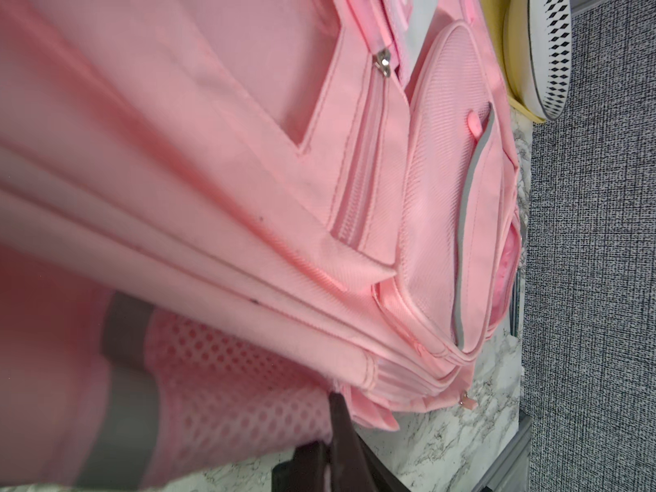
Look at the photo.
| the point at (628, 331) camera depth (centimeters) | 47.8 |
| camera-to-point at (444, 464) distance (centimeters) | 36.3 |
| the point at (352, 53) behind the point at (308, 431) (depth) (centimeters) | 3.5 |
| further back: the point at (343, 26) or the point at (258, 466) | point at (258, 466) |
